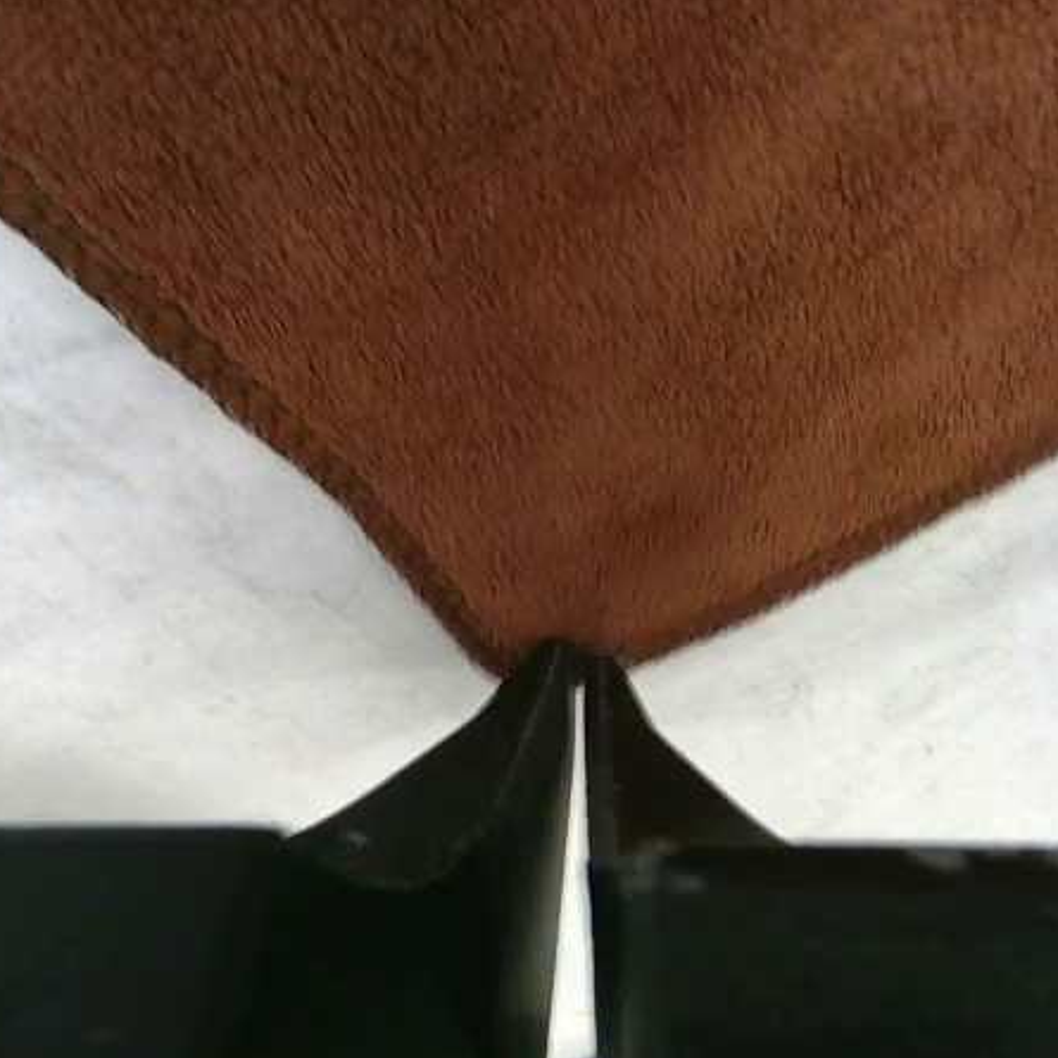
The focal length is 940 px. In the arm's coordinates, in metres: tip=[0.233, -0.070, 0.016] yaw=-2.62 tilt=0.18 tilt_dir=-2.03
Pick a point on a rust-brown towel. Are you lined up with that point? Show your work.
Rust-brown towel: pixel (647, 291)
Where the gripper would land: (573, 644)
Error right in the image ≈ 0.011 m
Error up in the image ≈ 0.063 m
Image right, in the arm's axes = (cos(yaw), sin(yaw)) = (cos(-2.62), sin(-2.62)) = (-0.867, -0.498)
Image up, in the arm's axes = (-sin(yaw), cos(yaw)) = (0.498, -0.867)
Move = error right × image right + error up × image up = 0.011 × (-0.867, -0.498) + 0.063 × (0.498, -0.867) = (0.022, -0.060) m
New position = tip + move = (0.233, -0.070) + (0.022, -0.060) = (0.255, -0.130) m
Distance to move = √(0.022² + (-0.060)²) = 0.064 m
Lined up (within 0.02 m)? 0.064 ≥ 0.02, so no
